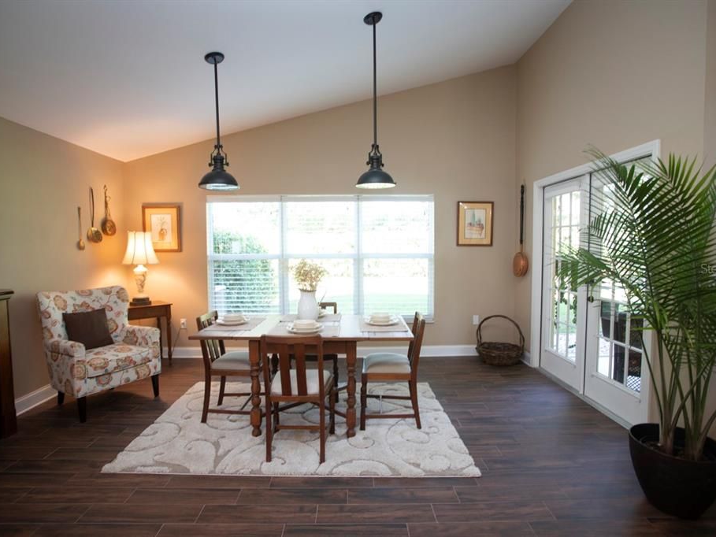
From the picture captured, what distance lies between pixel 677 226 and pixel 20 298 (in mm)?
4643

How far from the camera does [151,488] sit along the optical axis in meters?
2.32

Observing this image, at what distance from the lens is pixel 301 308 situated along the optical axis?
334cm

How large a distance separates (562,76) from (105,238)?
5128mm

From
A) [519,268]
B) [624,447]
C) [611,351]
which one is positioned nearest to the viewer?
[624,447]

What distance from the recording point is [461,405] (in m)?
3.47

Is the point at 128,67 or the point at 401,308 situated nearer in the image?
the point at 128,67

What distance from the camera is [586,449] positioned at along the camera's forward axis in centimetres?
273

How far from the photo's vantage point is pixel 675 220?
1.89 meters

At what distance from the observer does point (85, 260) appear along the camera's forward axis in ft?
13.7

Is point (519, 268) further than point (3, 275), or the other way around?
point (519, 268)

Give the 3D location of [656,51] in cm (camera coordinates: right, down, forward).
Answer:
(200, -146, 267)

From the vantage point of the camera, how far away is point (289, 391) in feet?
8.73

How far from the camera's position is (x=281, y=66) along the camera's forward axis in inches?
136

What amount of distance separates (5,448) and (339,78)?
4.08m

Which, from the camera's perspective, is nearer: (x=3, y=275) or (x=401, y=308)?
(x=3, y=275)

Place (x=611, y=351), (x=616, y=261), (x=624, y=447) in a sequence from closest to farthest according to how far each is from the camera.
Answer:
(x=616, y=261) → (x=624, y=447) → (x=611, y=351)

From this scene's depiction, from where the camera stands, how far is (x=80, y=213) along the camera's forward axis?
412 cm

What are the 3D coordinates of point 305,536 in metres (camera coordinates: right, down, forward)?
(-0.26, 1.31, 1.93)

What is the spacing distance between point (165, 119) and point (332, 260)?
2333 millimetres

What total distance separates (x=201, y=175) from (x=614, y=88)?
14.2 feet

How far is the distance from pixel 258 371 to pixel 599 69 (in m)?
3.63

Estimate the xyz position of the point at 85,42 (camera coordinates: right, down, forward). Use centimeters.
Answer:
(-176, -146, 256)
